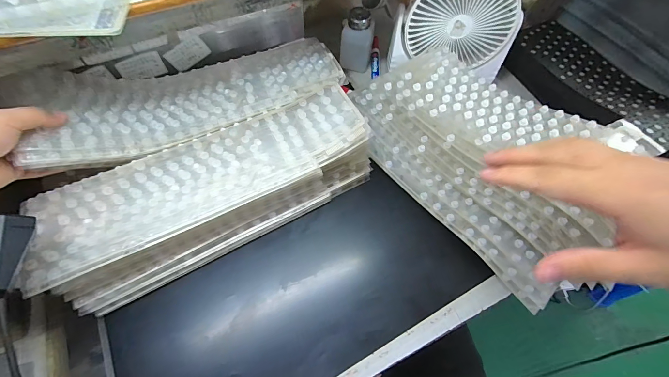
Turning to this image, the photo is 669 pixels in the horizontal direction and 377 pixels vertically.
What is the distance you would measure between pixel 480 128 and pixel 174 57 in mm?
463

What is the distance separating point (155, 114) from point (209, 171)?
0.121 m

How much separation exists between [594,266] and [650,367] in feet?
3.968

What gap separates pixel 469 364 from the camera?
0.582m

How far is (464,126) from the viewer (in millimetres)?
426

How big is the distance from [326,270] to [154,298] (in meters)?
0.221

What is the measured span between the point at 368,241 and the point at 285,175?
0.505ft

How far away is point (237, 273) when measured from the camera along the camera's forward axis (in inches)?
16.02

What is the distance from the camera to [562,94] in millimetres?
544

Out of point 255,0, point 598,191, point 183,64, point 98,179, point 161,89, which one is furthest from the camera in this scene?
point 183,64

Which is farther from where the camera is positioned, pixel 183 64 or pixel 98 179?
pixel 183 64

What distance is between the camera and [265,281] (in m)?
0.404

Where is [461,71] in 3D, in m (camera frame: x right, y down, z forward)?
(0.196, -0.180, 0.476)

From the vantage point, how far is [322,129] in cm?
41.0

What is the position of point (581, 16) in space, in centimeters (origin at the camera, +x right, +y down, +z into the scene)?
(49.9, -34.7, 62.4)

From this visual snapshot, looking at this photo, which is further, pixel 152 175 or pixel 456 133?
pixel 456 133

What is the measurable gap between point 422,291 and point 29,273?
0.443 meters

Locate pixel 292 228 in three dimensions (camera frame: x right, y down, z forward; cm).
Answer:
(-6.0, 5.7, 44.1)

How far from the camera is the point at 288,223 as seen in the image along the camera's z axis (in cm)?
44.3

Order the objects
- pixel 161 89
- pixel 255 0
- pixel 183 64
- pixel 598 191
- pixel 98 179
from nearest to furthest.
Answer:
pixel 598 191 < pixel 255 0 < pixel 98 179 < pixel 161 89 < pixel 183 64

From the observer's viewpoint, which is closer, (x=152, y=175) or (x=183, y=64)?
(x=152, y=175)

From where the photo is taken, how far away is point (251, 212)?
0.404m

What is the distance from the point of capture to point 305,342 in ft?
1.219
